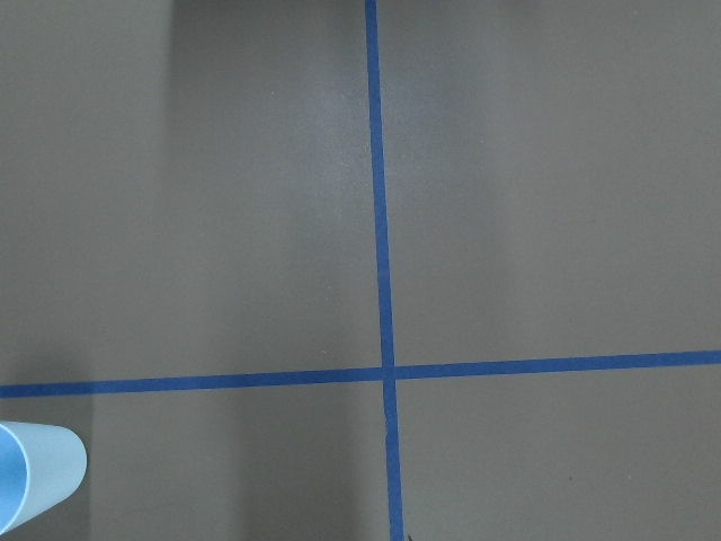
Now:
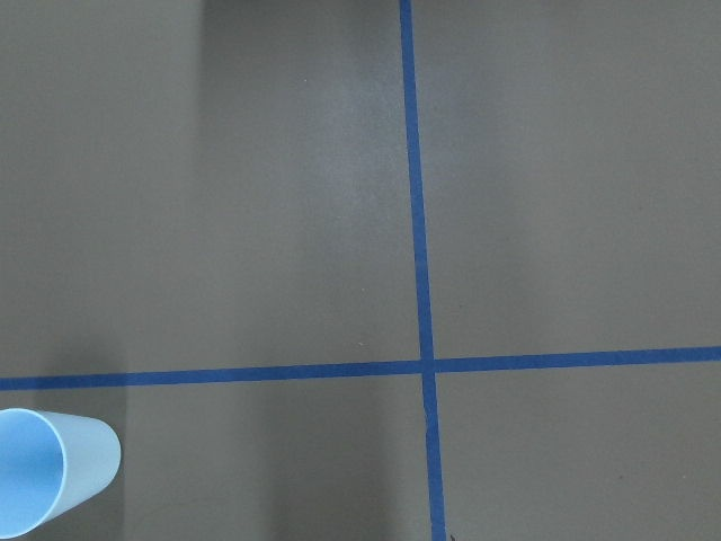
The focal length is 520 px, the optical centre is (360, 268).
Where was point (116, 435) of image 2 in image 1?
[82, 443]
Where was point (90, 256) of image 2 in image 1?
[57, 264]
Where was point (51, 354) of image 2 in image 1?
[16, 362]
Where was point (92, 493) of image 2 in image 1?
[57, 500]
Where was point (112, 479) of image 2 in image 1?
[77, 486]
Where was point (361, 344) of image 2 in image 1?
[324, 352]
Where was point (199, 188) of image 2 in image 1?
[167, 198]
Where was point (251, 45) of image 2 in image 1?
[219, 56]
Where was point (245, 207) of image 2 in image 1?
[211, 217]
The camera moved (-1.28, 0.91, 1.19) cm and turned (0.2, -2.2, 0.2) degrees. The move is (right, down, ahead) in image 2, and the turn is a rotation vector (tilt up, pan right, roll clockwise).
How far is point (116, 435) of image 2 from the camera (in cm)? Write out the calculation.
Match in image 1: (82, 443)
Lens distortion: small
With the camera's turn undone = (82, 443) rotated by (-0.2, 2.2, -0.2) degrees = (107, 443)
Parallax in x = 107 − 116 = -9 px, too small to triangulate
Estimated depth ≈ 40.3 cm
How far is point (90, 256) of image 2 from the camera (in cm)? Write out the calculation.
Match in image 1: (57, 264)
Lens distortion: small
With the camera's turn undone = (57, 264) rotated by (-0.2, 2.2, -0.2) degrees = (83, 267)
Parallax in y = 267 − 256 = 11 px
Pixels from centre = 267 − 268 = -1 px
Depth = (focal length × move down − pixels from centre × move ahead) ÷ parallax = (520 × 0.91 − (-1) × 1.19) ÷ 11 = (473.2 − (-1.19)) ÷ 11 = 474.39 ÷ 11 = 43.1 cm
